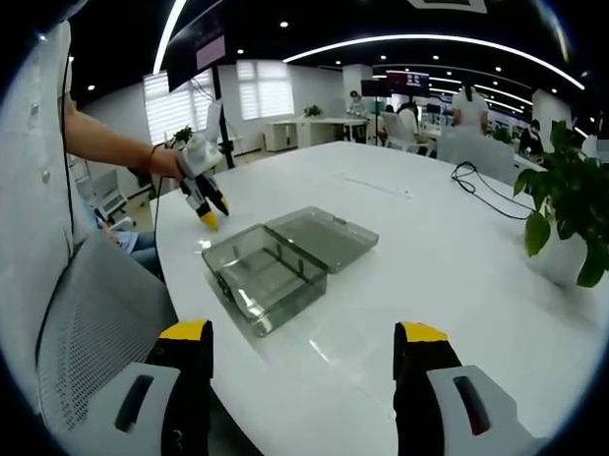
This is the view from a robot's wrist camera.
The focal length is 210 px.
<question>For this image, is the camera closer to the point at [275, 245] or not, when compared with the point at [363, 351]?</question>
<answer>no</answer>
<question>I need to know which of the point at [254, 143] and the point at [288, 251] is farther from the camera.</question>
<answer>point at [254, 143]</answer>
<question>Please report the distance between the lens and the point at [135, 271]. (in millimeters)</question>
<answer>245</answer>
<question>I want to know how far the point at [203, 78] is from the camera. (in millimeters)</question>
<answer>3530</answer>
